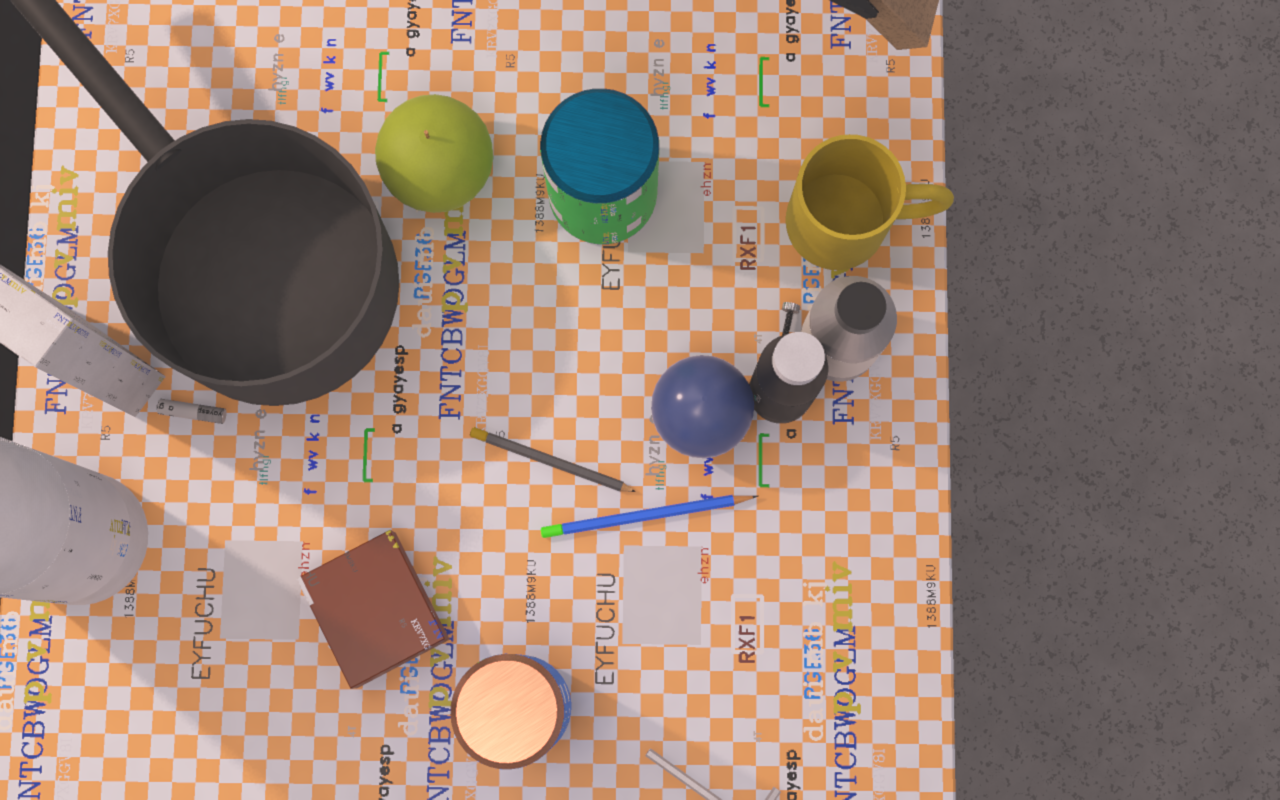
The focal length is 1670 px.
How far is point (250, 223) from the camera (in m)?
1.130
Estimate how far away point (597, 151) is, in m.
1.029
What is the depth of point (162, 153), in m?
1.043
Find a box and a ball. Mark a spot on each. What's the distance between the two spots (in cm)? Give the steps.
Box: at (372, 609), depth ≈ 106.6 cm
Ball: at (702, 406), depth ≈ 104.8 cm
Gap in the image plane ≈ 24.7 cm
Depth gap = 106.6 − 104.8 = 1.8 cm
Straight-line distance = √(gap in the image plane² + depth gap²) = √(24.7² + 1.8²) = 24.8 cm
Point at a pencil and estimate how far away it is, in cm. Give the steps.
Location: (643, 515)
Edges: (541, 532), (758, 495)
Size in pixels = √((758 − 541)² + (532 − 495)²) = 220 px
True size ≈ 14.5 cm
Depth = focal length × true size / size in pixels = 1670 × 14.5 / 220 = 110.1 cm
